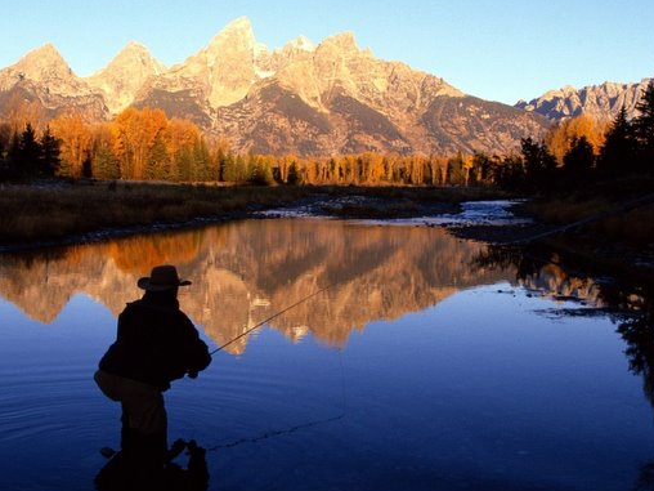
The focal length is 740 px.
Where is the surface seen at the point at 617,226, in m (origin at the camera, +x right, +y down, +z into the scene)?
(11.17, -0.74, 28.51)

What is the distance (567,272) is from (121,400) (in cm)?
1855

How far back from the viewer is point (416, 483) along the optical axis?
6093 millimetres

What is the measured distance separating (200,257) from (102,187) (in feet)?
164

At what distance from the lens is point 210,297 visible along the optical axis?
1596 centimetres

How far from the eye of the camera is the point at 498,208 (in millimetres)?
71160

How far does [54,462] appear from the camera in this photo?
6.45m

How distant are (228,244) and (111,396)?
24.9m

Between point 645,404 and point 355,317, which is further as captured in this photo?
point 355,317

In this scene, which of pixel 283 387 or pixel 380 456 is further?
pixel 283 387

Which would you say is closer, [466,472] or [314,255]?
[466,472]

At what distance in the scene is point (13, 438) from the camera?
706 cm

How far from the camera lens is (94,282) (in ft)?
57.6

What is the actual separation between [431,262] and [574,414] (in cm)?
1649

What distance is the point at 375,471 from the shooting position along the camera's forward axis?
638 cm

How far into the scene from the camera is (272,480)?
20.1 ft

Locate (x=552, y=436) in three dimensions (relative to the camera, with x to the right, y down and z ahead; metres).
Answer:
(2.29, 1.93, 7.48)

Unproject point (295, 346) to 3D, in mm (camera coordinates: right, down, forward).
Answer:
(-491, 1561, 11398)

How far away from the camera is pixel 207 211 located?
167 ft

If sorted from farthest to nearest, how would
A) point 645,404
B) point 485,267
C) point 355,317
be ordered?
point 485,267 > point 355,317 > point 645,404

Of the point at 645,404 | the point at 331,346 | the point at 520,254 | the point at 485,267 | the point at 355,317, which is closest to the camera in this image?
the point at 645,404

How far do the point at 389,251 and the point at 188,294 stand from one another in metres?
13.5

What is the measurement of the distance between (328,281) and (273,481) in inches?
521
